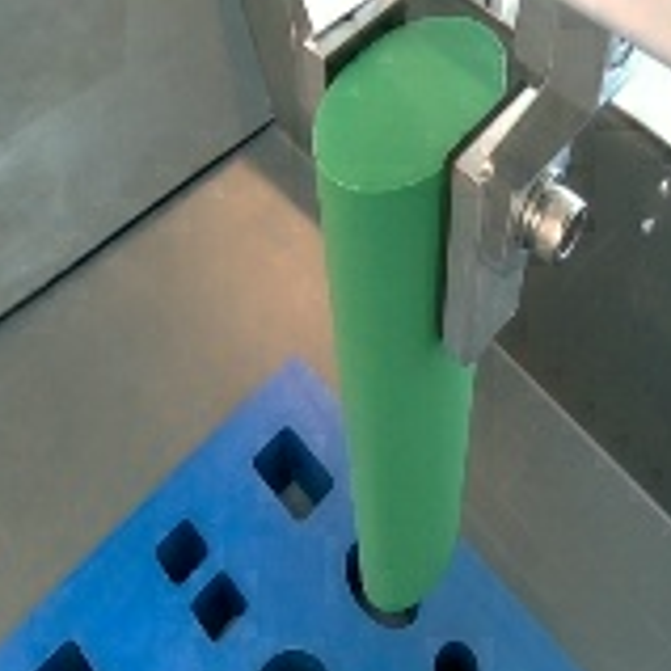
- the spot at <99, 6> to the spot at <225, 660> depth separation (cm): 18.5
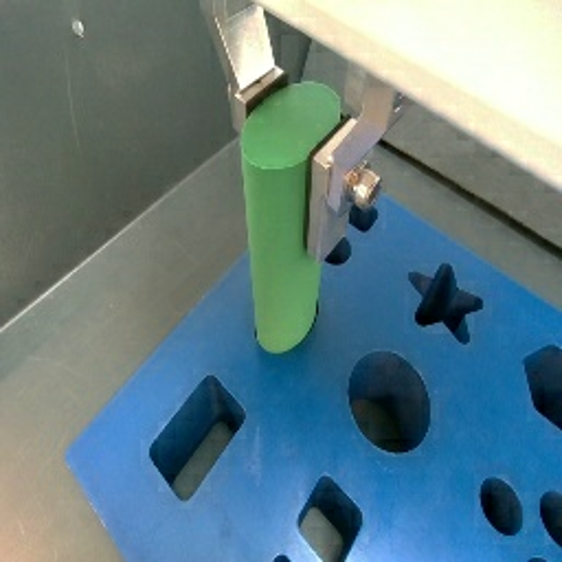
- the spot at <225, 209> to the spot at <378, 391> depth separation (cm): 9.9
